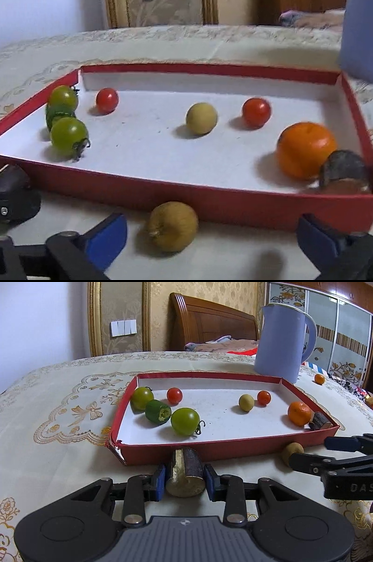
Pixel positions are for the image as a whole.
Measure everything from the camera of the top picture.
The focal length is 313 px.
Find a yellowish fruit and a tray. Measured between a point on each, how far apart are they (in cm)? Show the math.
Yellowish fruit: pixel (201, 118), depth ≈ 26.5 cm
Tray: pixel (179, 188), depth ≈ 17.2 cm
Offset across the image ≈ 4.7 cm
Depth offset = 26.5 - 17.2 = 9.3 cm
Distance = sqrt(offset across the image^2 + depth offset^2) = sqrt(4.7^2 + 9.3^2) = 10.4 cm
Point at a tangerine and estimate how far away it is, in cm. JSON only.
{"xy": [306, 150], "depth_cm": 20.4}
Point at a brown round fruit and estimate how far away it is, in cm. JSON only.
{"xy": [174, 227], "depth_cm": 16.2}
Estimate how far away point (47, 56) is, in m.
0.58
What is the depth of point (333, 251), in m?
0.09
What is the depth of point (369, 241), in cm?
8.3
